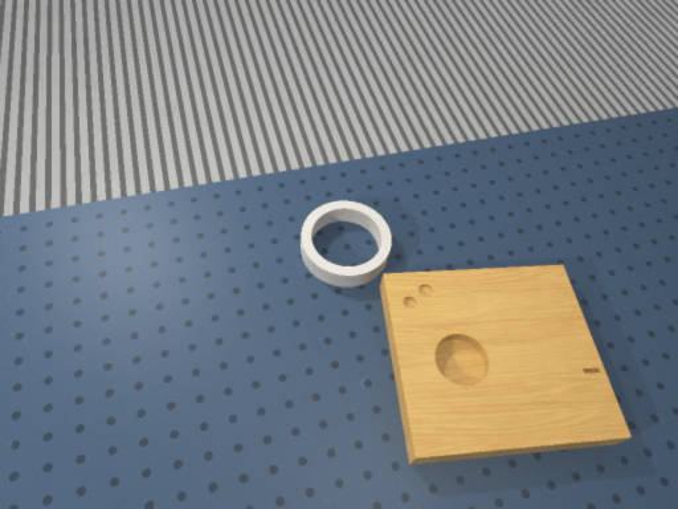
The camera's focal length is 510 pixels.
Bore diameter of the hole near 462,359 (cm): 5.2
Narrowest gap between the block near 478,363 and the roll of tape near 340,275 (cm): 1.1
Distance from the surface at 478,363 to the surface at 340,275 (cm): 15.9
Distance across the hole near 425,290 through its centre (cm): 1.4
